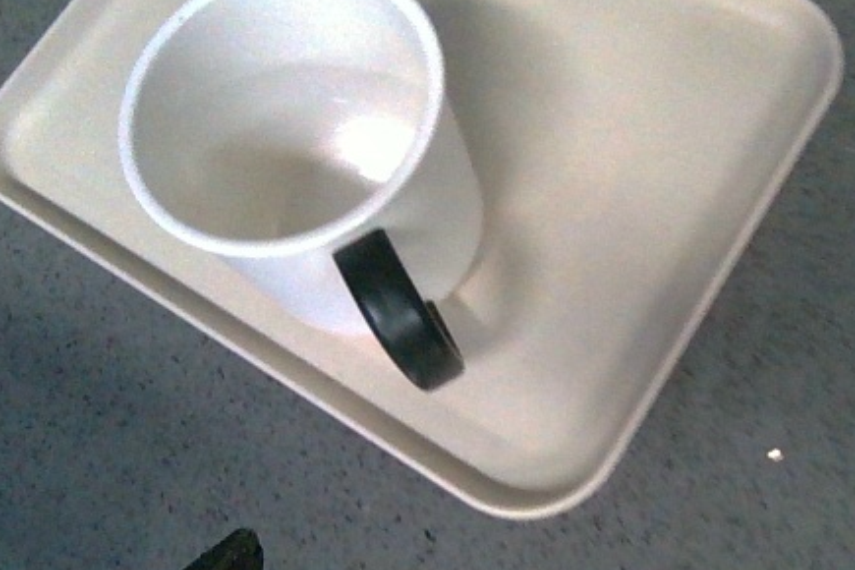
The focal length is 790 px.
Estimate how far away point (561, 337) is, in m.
0.283
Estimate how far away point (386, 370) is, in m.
0.288
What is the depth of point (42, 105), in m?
0.346
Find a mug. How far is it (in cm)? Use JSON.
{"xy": [289, 136], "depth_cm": 29.6}
